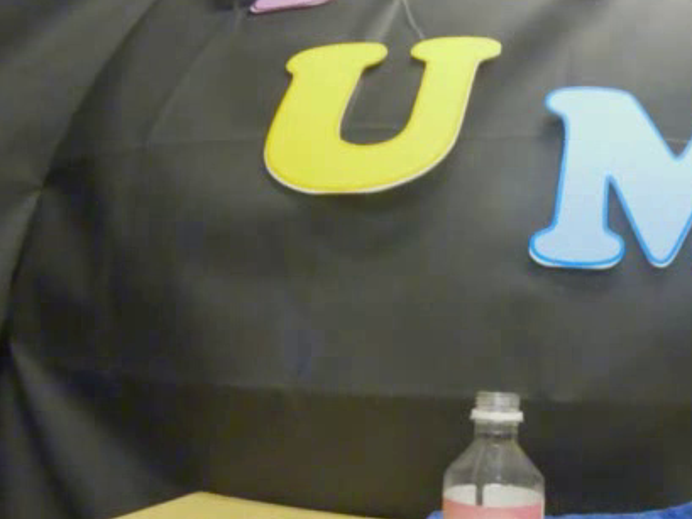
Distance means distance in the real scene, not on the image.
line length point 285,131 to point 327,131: 0.07 m
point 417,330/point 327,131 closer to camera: point 417,330
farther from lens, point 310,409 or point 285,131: point 285,131
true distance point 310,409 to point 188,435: 0.20 m
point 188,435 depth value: 0.70 m
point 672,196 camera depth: 0.59 m
